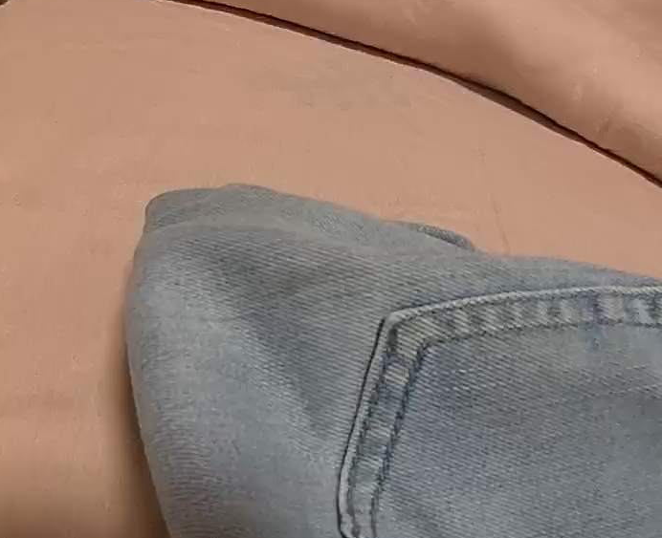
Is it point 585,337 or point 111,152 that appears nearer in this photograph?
point 585,337

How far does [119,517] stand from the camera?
0.134 metres

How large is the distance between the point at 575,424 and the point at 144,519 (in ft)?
0.359

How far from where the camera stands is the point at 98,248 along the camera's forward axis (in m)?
0.189

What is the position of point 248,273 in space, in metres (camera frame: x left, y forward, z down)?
(0.019, 0.133, 0.001)

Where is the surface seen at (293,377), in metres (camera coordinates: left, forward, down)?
(0.008, 0.123, 0.023)

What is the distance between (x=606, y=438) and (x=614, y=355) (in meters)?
0.021

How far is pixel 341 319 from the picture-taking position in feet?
0.421

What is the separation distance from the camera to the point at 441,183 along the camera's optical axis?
28.6 cm

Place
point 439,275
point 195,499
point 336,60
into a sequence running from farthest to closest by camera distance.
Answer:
1. point 336,60
2. point 439,275
3. point 195,499

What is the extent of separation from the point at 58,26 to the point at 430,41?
0.711 ft

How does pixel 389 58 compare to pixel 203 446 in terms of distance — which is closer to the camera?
pixel 203 446

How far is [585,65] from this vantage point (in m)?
0.357

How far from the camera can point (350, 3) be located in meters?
0.335

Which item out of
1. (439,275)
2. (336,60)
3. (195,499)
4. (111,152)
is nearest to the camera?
(195,499)

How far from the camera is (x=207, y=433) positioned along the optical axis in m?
0.110

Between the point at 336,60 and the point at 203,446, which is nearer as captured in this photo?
the point at 203,446

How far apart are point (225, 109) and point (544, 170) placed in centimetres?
18.8

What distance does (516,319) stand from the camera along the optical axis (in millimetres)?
132

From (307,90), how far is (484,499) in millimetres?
238

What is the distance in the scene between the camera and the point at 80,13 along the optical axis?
289 millimetres

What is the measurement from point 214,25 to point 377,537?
299 mm

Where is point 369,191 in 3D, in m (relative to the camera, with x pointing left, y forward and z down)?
(-0.016, 0.261, -0.034)
